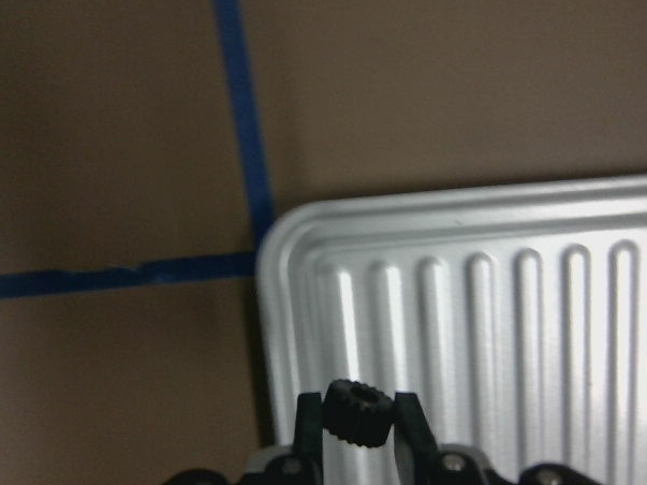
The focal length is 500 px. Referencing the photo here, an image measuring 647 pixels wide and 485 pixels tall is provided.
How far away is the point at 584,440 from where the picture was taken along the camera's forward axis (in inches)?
8.76

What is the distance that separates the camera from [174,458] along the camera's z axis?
0.717 ft

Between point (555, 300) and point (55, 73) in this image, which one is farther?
point (555, 300)

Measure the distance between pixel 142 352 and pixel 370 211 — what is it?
0.113 metres

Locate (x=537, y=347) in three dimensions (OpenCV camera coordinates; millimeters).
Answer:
(92, 45, 215)

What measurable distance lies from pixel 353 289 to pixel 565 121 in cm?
10.9

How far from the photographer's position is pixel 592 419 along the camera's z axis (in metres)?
0.221

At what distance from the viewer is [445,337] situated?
21.3cm

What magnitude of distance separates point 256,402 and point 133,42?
0.154 meters

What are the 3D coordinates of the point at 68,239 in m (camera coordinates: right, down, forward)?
(-0.103, -0.001, 0.202)

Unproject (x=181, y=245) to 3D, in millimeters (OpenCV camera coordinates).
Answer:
(-58, 1, 204)

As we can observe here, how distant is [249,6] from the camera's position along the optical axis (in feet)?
0.624

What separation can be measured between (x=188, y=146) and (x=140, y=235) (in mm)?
41

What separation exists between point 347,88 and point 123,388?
156mm

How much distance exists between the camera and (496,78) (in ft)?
0.648

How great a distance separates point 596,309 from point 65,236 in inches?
8.79

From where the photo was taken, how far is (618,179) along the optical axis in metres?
0.204

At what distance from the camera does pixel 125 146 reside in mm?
197

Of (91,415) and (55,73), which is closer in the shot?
(55,73)

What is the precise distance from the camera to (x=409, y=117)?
199 millimetres

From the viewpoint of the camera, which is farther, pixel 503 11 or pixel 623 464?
pixel 623 464
